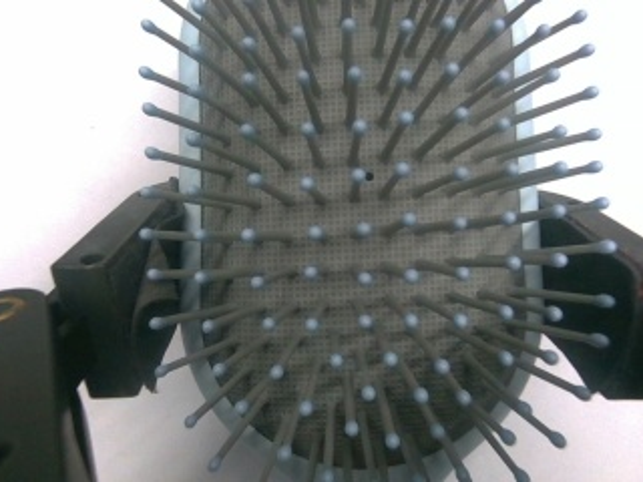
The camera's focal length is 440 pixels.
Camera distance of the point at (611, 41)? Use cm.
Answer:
19.6 cm
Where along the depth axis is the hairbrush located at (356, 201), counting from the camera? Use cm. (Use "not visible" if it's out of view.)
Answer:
10.6 cm
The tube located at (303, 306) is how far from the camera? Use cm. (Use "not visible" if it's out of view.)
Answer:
not visible
